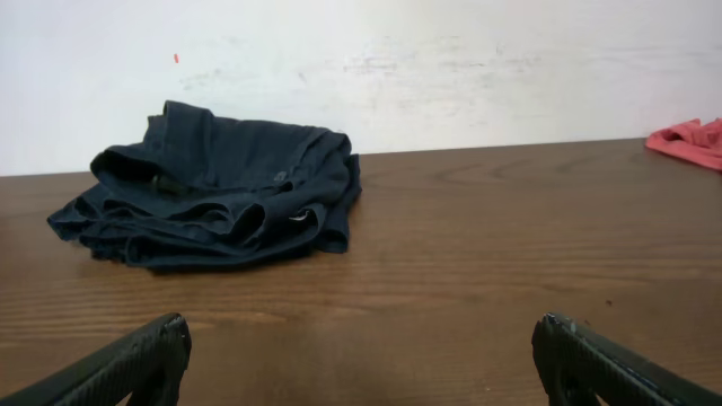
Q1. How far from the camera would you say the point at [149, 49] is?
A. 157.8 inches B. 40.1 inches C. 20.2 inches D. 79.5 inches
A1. C. 20.2 inches

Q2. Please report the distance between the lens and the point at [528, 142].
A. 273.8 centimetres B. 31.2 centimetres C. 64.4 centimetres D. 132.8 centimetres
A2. C. 64.4 centimetres

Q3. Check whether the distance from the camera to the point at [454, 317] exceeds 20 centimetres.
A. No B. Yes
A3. B. Yes

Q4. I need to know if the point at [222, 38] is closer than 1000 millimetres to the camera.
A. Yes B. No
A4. A. Yes

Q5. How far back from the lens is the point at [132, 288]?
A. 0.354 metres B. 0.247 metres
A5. A. 0.354 metres

